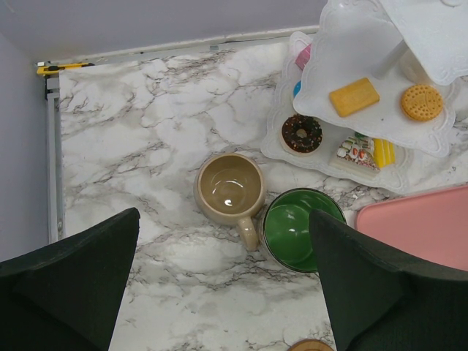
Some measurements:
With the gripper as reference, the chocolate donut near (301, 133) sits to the right.
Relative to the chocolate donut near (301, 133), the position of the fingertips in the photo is lower.
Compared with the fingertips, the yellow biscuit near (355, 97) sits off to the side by 15.5 centimeters to the right.
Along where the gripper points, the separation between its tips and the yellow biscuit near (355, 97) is 22.4 centimeters.
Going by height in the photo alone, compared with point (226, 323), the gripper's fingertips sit higher.
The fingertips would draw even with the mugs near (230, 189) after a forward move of 19.2 centimeters.
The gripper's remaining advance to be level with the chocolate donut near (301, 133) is 27.3 centimeters.
